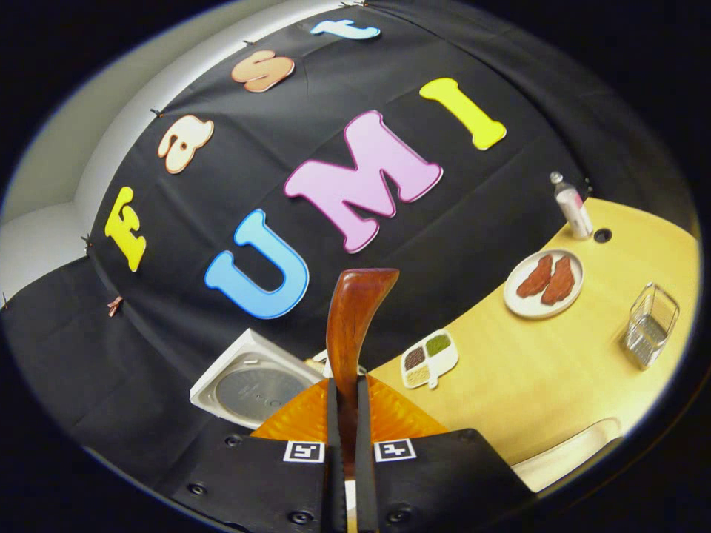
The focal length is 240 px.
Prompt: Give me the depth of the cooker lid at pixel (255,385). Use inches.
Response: 13.0 in

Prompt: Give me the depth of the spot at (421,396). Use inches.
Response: 17.6 in

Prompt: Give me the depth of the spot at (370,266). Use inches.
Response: 26.2 in

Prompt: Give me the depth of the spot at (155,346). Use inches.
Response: 22.6 in

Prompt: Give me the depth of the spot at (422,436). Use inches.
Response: 2.7 in

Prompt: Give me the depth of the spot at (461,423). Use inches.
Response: 12.1 in

